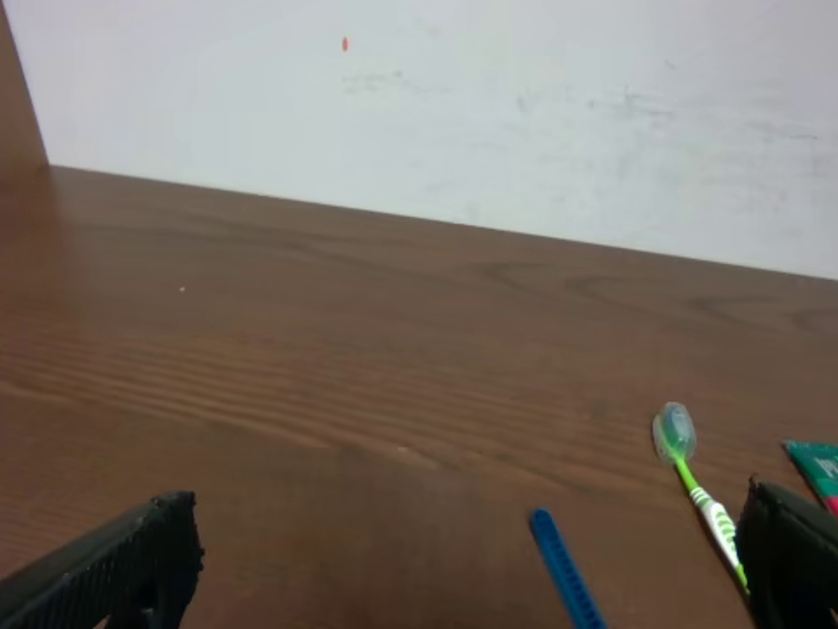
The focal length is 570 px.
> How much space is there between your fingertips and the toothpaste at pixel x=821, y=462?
About 33.5 cm from the toothpaste at pixel x=821, y=462.
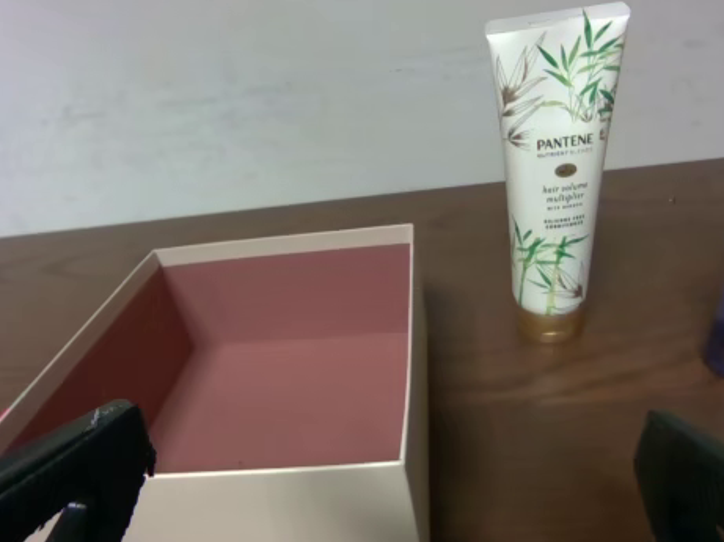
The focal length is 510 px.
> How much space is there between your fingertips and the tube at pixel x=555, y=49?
About 24.5 cm from the tube at pixel x=555, y=49.
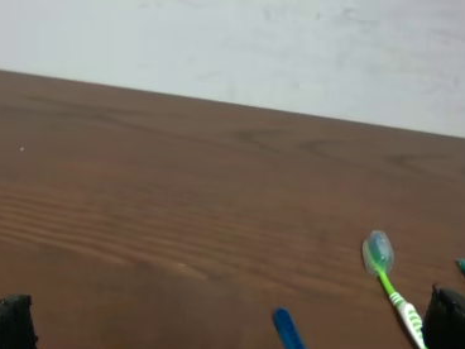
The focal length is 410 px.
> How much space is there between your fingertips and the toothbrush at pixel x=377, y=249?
About 28.2 cm from the toothbrush at pixel x=377, y=249.
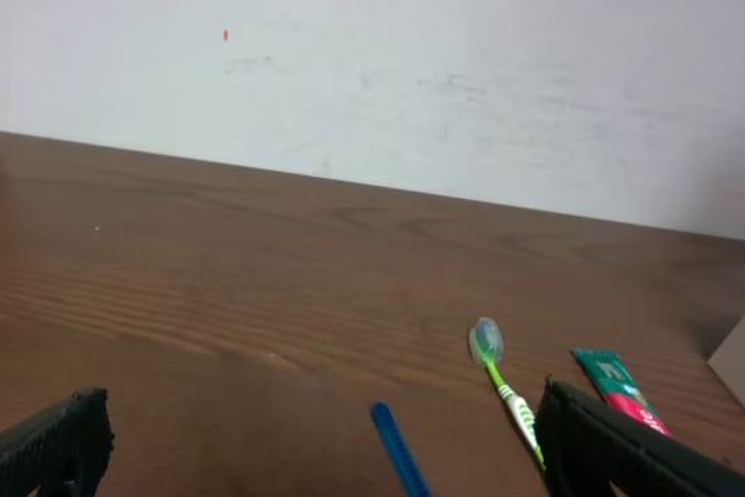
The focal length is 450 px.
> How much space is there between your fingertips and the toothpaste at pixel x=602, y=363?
About 33.5 cm from the toothpaste at pixel x=602, y=363.
